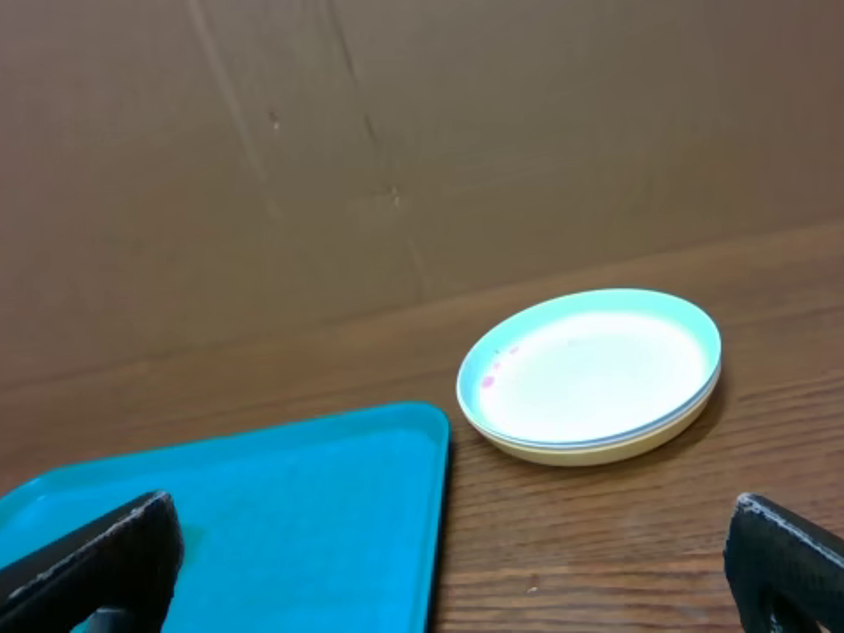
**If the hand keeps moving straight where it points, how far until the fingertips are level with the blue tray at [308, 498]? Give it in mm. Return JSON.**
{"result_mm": 238}

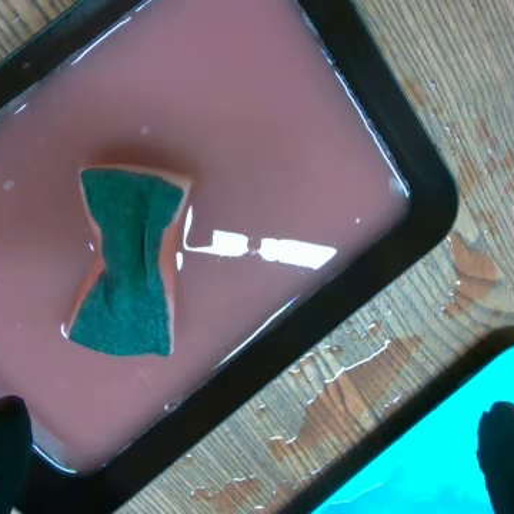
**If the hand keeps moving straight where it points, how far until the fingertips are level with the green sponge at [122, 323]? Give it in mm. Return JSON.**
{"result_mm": 116}

